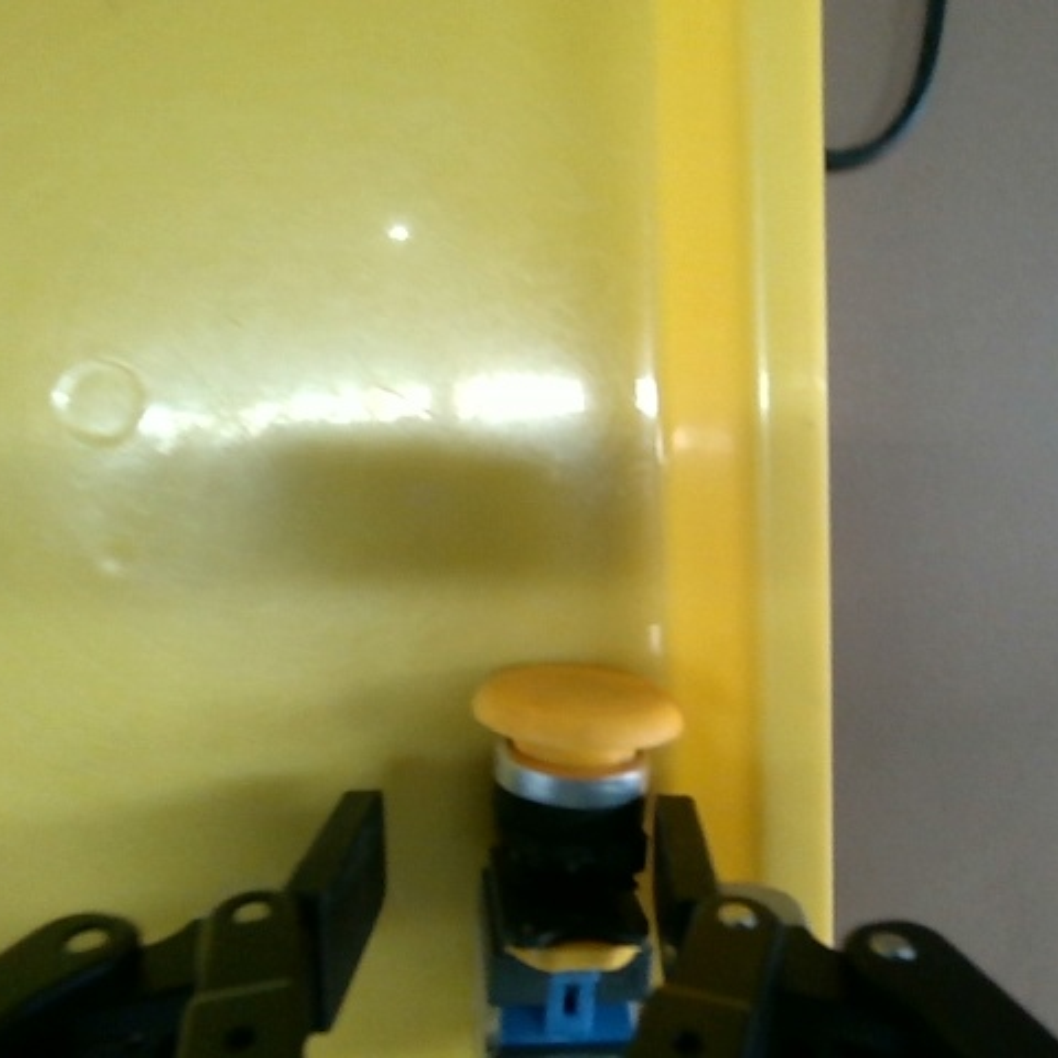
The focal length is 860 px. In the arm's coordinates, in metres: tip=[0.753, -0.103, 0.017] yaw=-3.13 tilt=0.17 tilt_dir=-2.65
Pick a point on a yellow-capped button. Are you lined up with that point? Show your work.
Yellow-capped button: pixel (569, 761)
Where the gripper would land: (522, 842)
Gap right in the picture ~ 0.007 m
Gap up in the picture ~ 0.019 m
Picture right, in the arm's axes = (cos(yaw), sin(yaw)) = (cos(-3.13), sin(-3.13)) = (-1.000, -0.012)
Picture up, in the arm's axes = (-sin(yaw), cos(yaw)) = (0.012, -1.000)
Move = gap right * picture right + gap up * picture up = 0.007 * (-1.000, -0.012) + 0.019 * (0.012, -1.000) = (-0.007, -0.019) m
Target = tip + move = (0.753, -0.103) + (-0.007, -0.019) = (0.746, -0.122) m
Distance to move = sqrt((-0.007)**2 + (-0.019)**2) = 0.02025 m
Lined up (within 0.02 m)? 0.02025 >= 0.02, so no
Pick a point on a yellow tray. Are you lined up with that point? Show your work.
Yellow tray: pixel (309, 265)
Where the gripper would land: (522, 842)
Gap right in the picture ~ -0.039 m
Gap up in the picture ~ 0.111 m
Picture right, in the arm's axes = (cos(yaw), sin(yaw)) = (cos(-3.13), sin(-3.13)) = (-1.000, -0.012)
Picture up, in the arm's axes = (-sin(yaw), cos(yaw)) = (0.012, -1.000)
Move = gap right * picture right + gap up * picture up = -0.039 * (-1.000, -0.012) + 0.111 * (0.012, -1.000) = (0.040, -0.111) m
Target = tip + move = (0.753, -0.103) + (0.040, -0.111) = (0.793, -0.214) m
Distance to move = sqrt(0.040**2 + (-0.111)**2) = 0.118 m
Lined up (within 0.02 m)? 0.118 >= 0.02, so no
